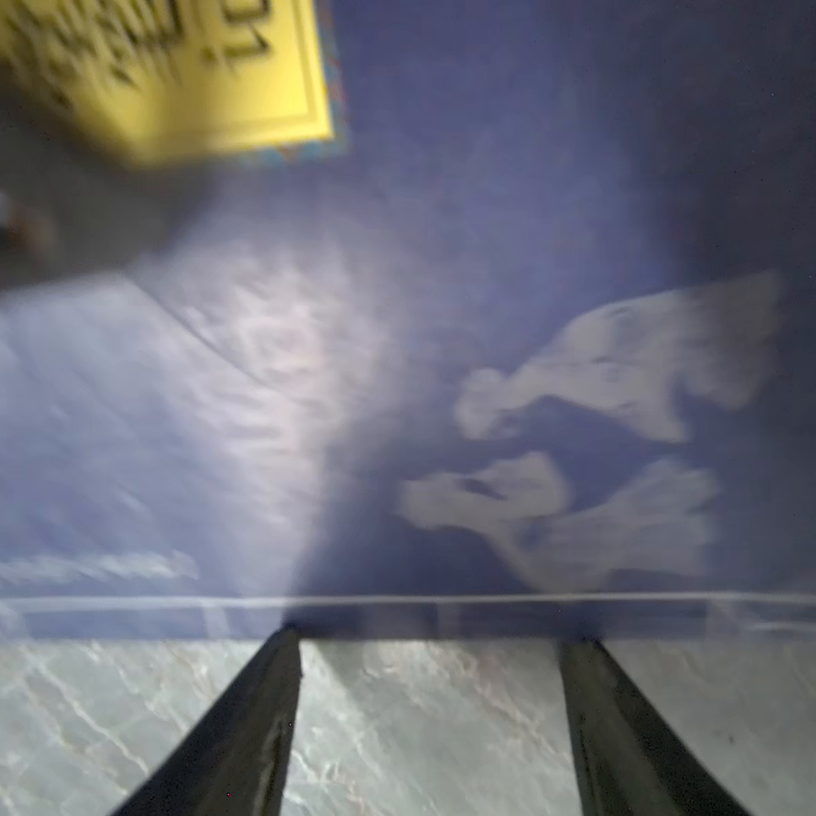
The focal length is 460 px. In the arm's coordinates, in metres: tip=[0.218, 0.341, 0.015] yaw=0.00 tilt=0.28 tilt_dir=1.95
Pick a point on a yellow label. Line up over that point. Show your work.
Yellow label: at (173, 78)
Going straight down, the gripper lands at: (425, 637)
Offset right in the picture ≈ -0.038 m
Offset up in the picture ≈ 0.099 m
Picture right, in the arm's axes = (cos(yaw), sin(yaw)) = (cos(0.00), sin(0.00)) = (1.000, 0.000)
Picture up, in the arm's axes = (-sin(yaw), cos(yaw)) = (0.000, 1.000)
Move = offset right × picture right + offset up × picture up = -0.038 × (1.000, 0.000) + 0.099 × (0.000, 1.000) = (-0.038, 0.099) m
New position = tip + move = (0.218, 0.341) + (-0.038, 0.099) = (0.180, 0.440) m
Length of the move = √((-0.038)² + 0.099²) = 0.106 m
Lined up already (within 0.02 m)? 0.106 ≥ 0.02, so no
